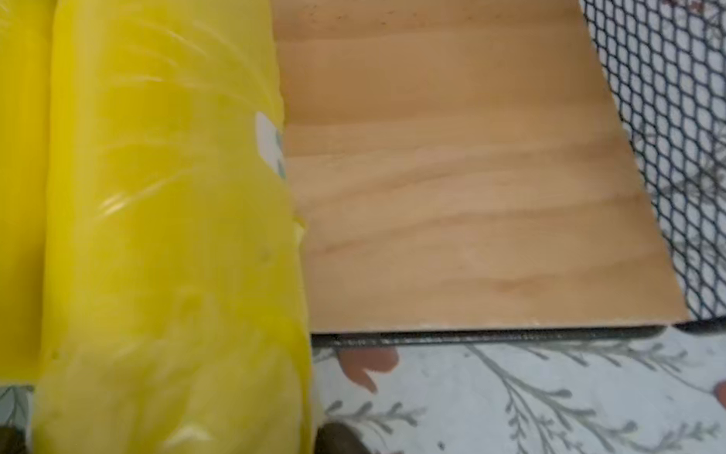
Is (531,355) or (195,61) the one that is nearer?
(195,61)

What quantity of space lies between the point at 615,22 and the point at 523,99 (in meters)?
0.05

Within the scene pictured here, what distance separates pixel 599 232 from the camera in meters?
0.14

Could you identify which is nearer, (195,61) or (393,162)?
(195,61)

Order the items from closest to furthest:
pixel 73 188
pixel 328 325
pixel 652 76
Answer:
pixel 73 188, pixel 328 325, pixel 652 76

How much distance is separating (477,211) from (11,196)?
0.11 metres

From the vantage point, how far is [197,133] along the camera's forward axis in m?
0.09

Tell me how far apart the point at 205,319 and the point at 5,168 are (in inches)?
2.00

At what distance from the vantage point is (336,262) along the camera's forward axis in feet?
0.43

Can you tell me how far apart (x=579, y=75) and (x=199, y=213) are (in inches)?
4.39

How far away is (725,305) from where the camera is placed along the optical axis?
0.511 feet

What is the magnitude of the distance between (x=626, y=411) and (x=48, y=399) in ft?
0.41

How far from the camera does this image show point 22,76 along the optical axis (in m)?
0.09

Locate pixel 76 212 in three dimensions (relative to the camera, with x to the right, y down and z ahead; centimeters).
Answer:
(-4.9, -0.2, 8.2)

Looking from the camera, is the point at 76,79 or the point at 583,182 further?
the point at 583,182

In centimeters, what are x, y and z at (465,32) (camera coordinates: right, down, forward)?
(2.6, -5.0, 15.3)

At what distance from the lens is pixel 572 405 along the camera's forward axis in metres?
0.14

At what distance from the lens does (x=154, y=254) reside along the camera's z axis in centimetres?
8.1

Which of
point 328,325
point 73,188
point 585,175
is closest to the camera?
point 73,188

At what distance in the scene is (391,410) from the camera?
0.14m

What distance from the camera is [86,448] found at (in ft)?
0.24

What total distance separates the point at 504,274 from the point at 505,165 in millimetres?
25

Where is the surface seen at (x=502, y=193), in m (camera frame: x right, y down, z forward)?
(0.031, -0.008, 0.142)
